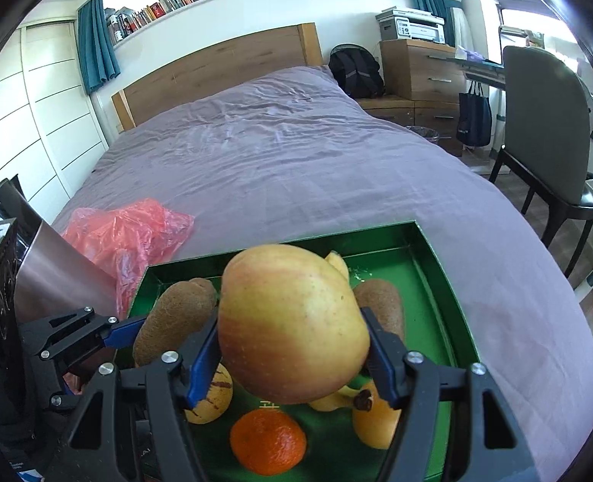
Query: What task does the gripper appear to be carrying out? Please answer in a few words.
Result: Picking up or placing fruit
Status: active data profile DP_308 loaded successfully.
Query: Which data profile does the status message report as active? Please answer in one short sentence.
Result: The active data profile is DP_308.
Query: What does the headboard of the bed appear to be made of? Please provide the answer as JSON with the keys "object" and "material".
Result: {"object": "headboard", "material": "wood"}
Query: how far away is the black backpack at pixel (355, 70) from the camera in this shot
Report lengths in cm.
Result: 115.8 cm.
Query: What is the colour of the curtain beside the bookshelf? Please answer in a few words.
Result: Teal blue
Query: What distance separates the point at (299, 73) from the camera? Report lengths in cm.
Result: 108.6 cm.
